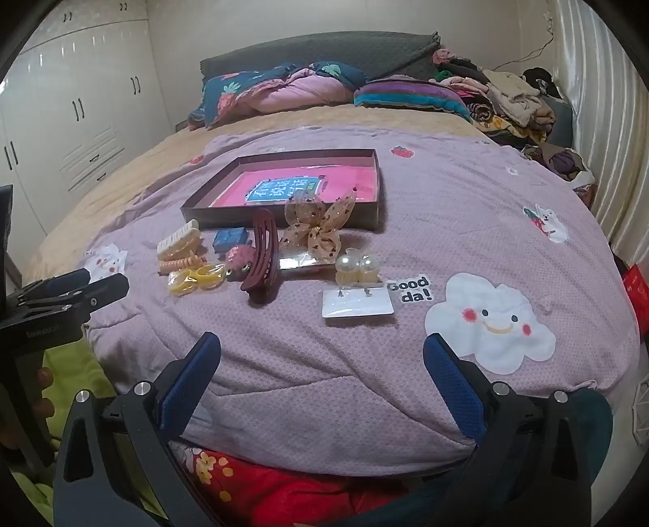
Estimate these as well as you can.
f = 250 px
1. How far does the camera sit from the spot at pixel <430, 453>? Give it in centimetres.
Close to 16.4 cm.
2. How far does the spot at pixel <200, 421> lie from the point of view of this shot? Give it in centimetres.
About 21.3 cm.
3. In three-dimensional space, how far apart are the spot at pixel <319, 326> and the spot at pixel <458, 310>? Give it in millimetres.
Around 137 mm.
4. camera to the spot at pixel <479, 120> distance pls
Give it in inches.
46.6 in, roughly.
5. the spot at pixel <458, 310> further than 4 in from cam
Yep.
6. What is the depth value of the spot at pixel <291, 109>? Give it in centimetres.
122.2 cm, roughly.
